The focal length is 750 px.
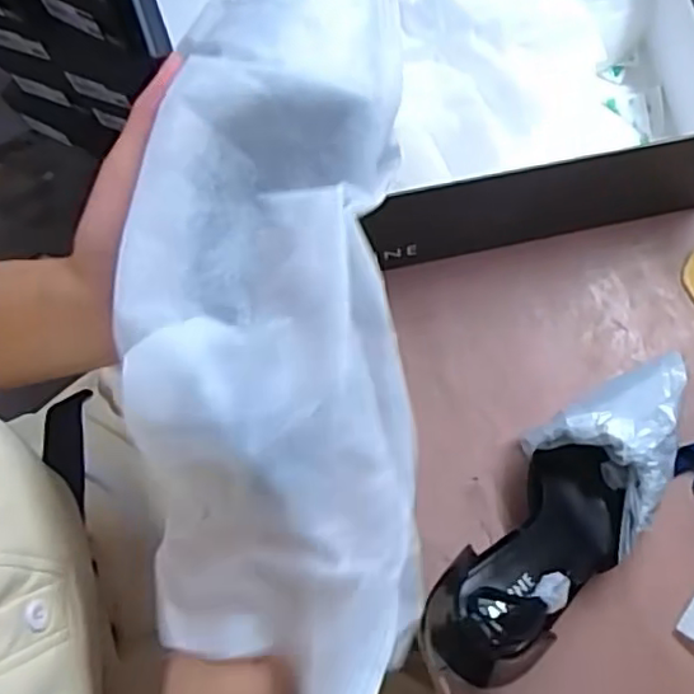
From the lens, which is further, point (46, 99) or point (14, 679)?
point (46, 99)

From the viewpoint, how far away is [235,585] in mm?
264

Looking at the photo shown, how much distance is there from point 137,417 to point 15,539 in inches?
4.25

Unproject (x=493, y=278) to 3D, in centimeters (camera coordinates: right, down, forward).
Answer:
(10.1, -4.6, 50.6)

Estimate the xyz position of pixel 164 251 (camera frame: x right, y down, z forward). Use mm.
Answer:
(-68, -36, 289)

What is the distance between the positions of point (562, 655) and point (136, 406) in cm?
30.2

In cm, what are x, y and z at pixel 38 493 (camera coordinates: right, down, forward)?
(-14.2, 6.8, 35.3)

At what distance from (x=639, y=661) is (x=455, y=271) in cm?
27.1

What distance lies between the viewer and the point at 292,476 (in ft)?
0.788

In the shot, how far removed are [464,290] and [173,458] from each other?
28.8cm

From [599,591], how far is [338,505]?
263mm

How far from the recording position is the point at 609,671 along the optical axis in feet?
1.370

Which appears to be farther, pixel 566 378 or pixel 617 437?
pixel 566 378

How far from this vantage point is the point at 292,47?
29.7 centimetres

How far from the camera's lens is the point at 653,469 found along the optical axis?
0.405 metres

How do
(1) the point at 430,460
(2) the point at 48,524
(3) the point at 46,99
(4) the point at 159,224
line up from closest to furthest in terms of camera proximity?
1. (4) the point at 159,224
2. (2) the point at 48,524
3. (1) the point at 430,460
4. (3) the point at 46,99

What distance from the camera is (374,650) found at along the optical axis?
0.785 feet

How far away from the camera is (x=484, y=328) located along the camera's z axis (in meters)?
0.496

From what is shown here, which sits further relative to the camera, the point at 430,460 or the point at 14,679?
the point at 430,460

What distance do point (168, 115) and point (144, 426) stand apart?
0.116 m

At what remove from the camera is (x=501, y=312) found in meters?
0.498

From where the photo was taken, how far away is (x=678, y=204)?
505 mm

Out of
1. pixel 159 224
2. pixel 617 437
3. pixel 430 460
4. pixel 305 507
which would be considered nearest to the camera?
pixel 305 507
